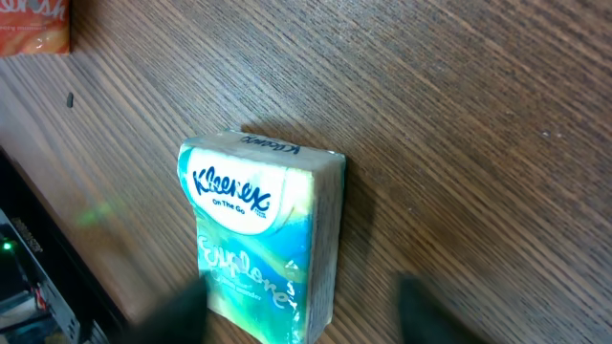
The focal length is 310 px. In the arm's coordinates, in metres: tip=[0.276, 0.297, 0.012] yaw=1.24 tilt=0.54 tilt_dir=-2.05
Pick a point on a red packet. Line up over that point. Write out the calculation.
Red packet: pixel (34, 23)
Where the gripper would land: (302, 285)
Error right in the image ≈ -0.158 m
Error up in the image ≈ 0.080 m
Image right, in the arm's axes = (cos(yaw), sin(yaw)) = (cos(1.24), sin(1.24)) = (0.325, 0.946)
Image up, in the arm's axes = (-sin(yaw), cos(yaw)) = (-0.946, 0.325)
Move = error right * image right + error up * image up = -0.158 * (0.325, 0.946) + 0.080 * (-0.946, 0.325) = (-0.127, -0.123) m
Goal = tip + move = (0.276, 0.297) + (-0.127, -0.123) = (0.149, 0.174) m
Length of the move = sqrt((-0.127)^2 + (-0.123)^2) = 0.177 m
Lined up before moving (within 0.02 m)? 0.177 >= 0.02, so no
